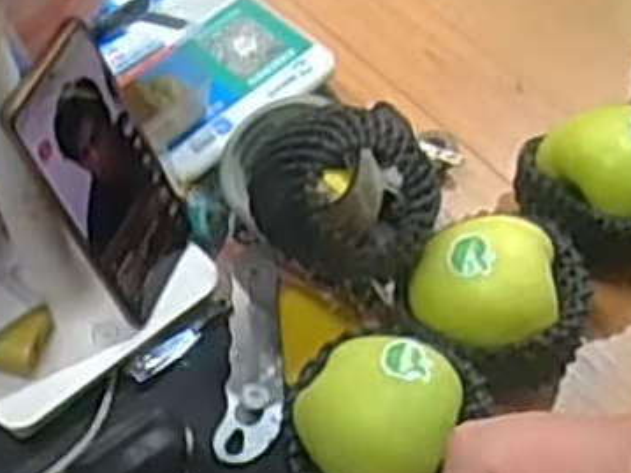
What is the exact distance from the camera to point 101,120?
1.851 feet

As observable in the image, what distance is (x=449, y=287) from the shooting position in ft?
1.99

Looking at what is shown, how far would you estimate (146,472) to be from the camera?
0.53m

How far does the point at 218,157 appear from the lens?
666 millimetres

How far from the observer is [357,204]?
0.67 meters

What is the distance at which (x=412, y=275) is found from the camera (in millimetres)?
616

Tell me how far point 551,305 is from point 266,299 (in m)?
0.16

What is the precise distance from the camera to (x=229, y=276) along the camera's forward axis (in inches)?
26.14

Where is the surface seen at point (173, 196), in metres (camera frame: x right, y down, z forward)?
(-0.081, -0.023, 0.632)

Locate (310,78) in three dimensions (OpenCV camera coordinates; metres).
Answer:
(-0.004, -0.098, 0.704)

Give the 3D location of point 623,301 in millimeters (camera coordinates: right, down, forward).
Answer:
(174, 36, 684)

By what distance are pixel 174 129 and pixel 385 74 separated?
171 mm

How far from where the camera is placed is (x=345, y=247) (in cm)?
59.0

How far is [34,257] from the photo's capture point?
60.2 cm

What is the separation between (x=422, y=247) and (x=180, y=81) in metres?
0.19

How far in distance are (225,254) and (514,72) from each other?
0.24 m

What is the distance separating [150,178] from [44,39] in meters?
0.11

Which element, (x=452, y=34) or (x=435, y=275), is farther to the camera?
(x=452, y=34)

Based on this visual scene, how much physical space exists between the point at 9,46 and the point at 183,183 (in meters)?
0.17
